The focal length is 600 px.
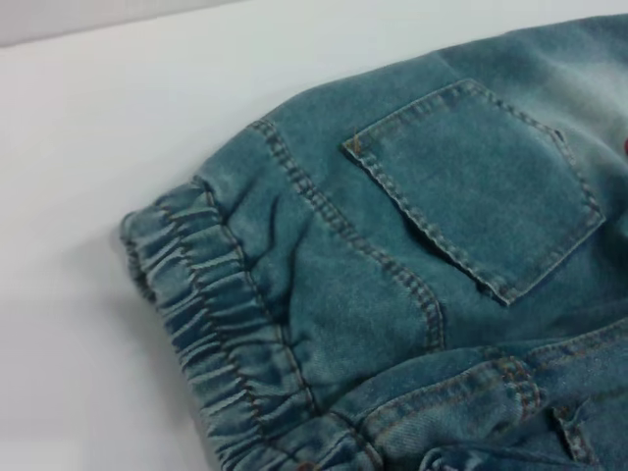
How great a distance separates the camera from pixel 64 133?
0.294 metres

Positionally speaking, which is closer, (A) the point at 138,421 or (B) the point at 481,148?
(A) the point at 138,421

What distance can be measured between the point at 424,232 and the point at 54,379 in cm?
18.7

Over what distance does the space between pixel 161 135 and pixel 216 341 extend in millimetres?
118

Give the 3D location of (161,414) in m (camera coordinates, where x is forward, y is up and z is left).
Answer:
(0.246, -0.072, 0.060)

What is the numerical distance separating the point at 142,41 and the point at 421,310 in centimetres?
21.0

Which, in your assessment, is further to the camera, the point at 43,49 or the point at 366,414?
the point at 43,49

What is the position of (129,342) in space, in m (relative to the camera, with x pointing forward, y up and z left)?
(0.257, -0.045, 0.076)

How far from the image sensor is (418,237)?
31.0cm

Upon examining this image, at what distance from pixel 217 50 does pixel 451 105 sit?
143mm

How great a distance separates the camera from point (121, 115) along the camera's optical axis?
308mm

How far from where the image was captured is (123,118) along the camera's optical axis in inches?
12.11

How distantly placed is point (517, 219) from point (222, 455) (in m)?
0.199

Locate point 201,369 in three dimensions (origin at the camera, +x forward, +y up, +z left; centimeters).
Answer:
(24.4, -5.3, 4.3)

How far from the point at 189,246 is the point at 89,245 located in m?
0.044

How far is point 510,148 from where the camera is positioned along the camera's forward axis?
0.353 m

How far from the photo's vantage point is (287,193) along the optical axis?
302mm

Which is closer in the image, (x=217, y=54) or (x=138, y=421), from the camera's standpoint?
(x=138, y=421)

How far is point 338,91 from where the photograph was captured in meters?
0.347

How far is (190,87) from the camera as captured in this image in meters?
0.329

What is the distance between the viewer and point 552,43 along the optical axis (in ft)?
1.358
